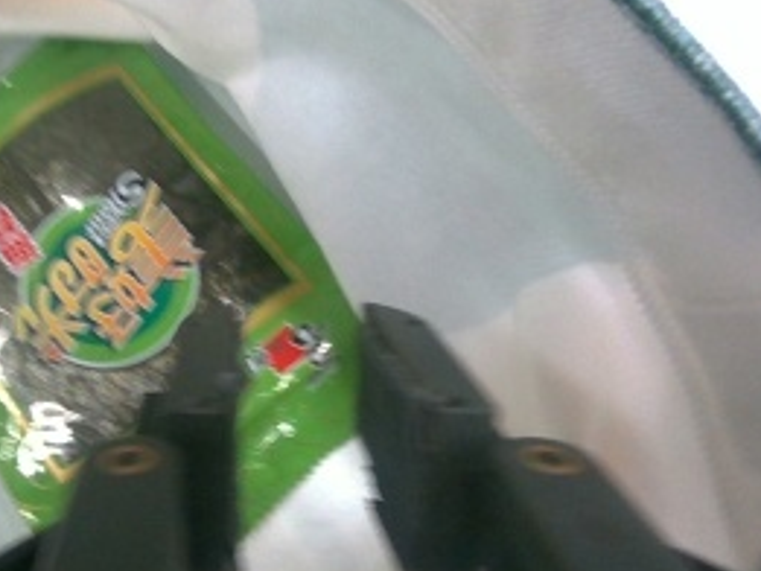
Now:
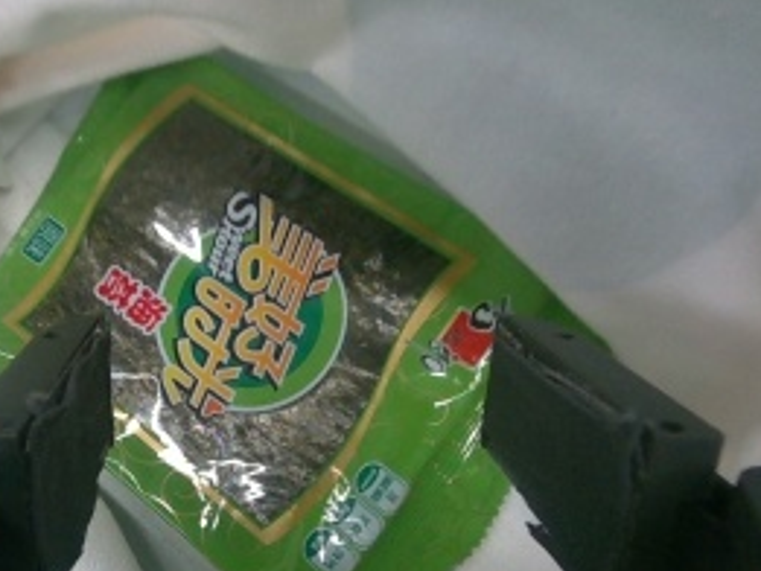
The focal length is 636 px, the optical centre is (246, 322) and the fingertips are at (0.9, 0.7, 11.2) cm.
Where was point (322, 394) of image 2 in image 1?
[150, 366]
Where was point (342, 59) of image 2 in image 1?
[251, 84]
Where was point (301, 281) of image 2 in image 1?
[163, 264]
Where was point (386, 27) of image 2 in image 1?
[289, 67]
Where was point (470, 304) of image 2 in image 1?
[296, 322]
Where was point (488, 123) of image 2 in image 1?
[346, 172]
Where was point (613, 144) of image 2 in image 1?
[433, 217]
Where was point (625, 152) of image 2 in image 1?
[439, 227]
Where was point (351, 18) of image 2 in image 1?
[263, 50]
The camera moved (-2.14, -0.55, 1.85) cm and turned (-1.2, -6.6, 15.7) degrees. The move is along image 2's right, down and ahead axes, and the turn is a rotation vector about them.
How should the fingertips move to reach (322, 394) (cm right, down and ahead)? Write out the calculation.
In image 1: (150, 366)
Lens distortion: small
Corrected for the turn = (150, 366) rotated by (1.2, 6.6, -15.7) degrees = (237, 367)
Parallax in x = 237 - 322 = -85 px
Pixels from centre = 237 - 246 = -9 px
Depth = (focal length * move right - pixels from centre * move ahead) / parallax = (636 * (-2.14) - (-9) * 1.85) / (-85) = (-1361.04 - (-16.65)) / (-85) = -1344.39 / (-85) = 15.8 cm
Right of the camera = (x - centre x) * depth / focal length = (322 - 246) * 15.8 / 636 = 1.9 cm
Down from the camera = (y - centre y) * depth / focal length = (394 - 322) * 15.8 / 636 = 1.8 cm
From the fingertips = (right, down, depth) - fingertips = (1.9, 1.8, 15.8) - (0.9, 0.7, 11.2) = (1.0, 1.1, 4.6) cm
Would the fingertips close on that exact spot? no
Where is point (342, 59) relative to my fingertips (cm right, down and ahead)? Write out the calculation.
In image 1: (251, 84)
Lens distortion: small
Corrected for the turn = (251, 84) rotated by (1.2, 6.6, -15.7) degrees = (257, 66)
Parallax in x = 257 - 342 = -85 px
Pixels from centre = 257 - 246 = 11 px
Depth = (focal length * move right - pixels from centre * move ahead) / parallax = (636 * (-2.14) - 11 * 1.85) / (-85) = (-1361.04 - 20.35) / (-85) = -1381.39 / (-85) = 16.3 cm
Right of the camera = (x - centre x) * depth / focal length = (342 - 246) * 16.3 / 636 = 2.5 cm
Down from the camera = (y - centre y) * depth / focal length = (59 - 322) * 16.3 / 636 = -6.7 cm
From the fingertips = (right, down, depth) - fingertips = (2.5, -6.7, 16.3) - (0.9, 0.7, 11.2) = (1.6, -7.4, 5.1) cm
Would the fingertips close on that exact spot? no
